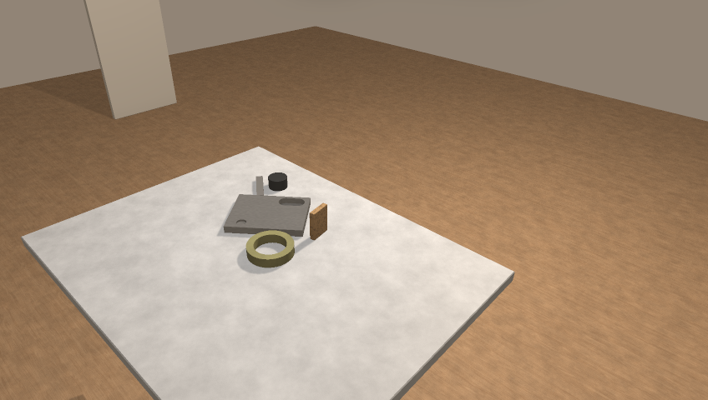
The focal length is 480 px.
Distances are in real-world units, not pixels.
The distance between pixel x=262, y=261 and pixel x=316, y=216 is 0.163 m.
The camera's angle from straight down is 58 degrees.
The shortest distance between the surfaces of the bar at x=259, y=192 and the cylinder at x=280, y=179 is 0.015 m.
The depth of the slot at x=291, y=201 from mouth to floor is 0.016 m.
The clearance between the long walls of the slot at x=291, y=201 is 0.036 m.
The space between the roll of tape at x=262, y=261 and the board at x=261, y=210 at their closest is 0.013 m.
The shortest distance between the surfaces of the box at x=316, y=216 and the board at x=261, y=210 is 0.020 m.
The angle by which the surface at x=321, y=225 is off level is 90 degrees.
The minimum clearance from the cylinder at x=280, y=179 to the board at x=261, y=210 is 0.055 m.
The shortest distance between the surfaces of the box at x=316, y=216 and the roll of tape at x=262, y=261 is 0.048 m.
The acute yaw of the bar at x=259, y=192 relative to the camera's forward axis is 12 degrees.
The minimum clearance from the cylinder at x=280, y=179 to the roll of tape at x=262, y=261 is 0.222 m.
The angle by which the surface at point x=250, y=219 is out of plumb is 89 degrees.
